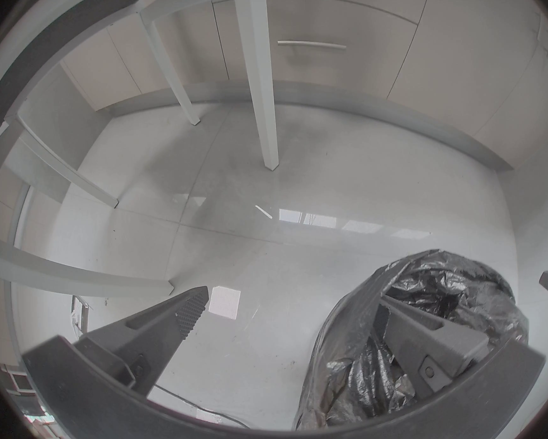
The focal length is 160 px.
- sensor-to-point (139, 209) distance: 375 mm.
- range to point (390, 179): 363 mm.
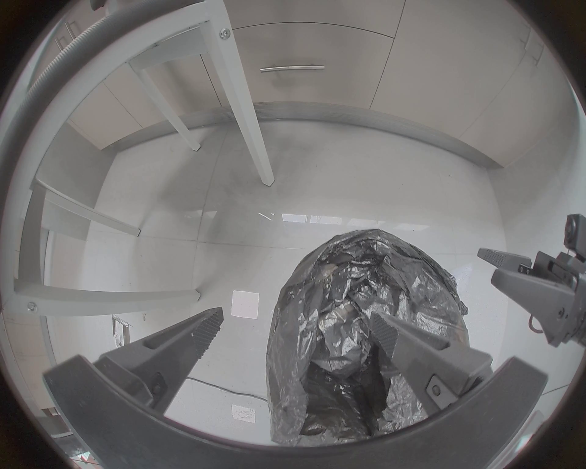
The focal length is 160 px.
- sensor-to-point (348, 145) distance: 461 mm.
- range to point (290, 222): 404 mm.
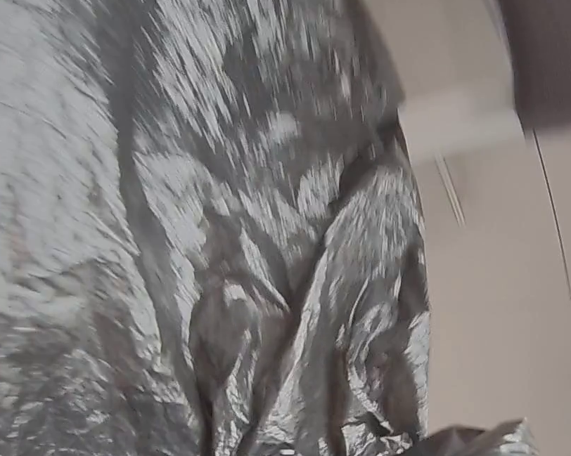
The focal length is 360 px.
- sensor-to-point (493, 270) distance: 444 mm.
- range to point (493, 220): 419 mm.
